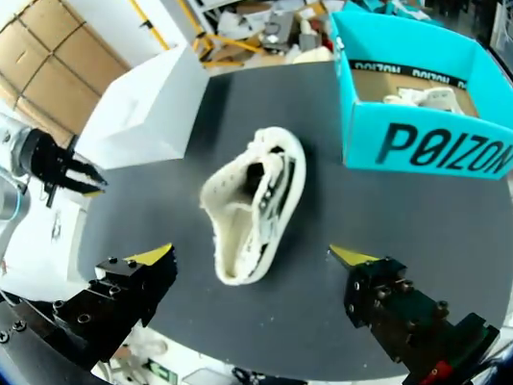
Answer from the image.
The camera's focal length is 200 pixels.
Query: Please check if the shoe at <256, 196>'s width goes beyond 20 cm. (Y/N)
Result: N
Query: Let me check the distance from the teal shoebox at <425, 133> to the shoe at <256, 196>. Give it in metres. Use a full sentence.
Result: The teal shoebox at <425, 133> and the shoe at <256, 196> sit about 0.233 m from each other.
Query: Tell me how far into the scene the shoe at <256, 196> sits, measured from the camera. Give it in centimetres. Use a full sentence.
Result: Measured from the camera, the shoe at <256, 196> is 24.0 cm away.
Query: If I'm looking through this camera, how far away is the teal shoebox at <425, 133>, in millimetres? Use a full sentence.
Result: From the viewpoint of this photo, the teal shoebox at <425, 133> is 183 mm away.
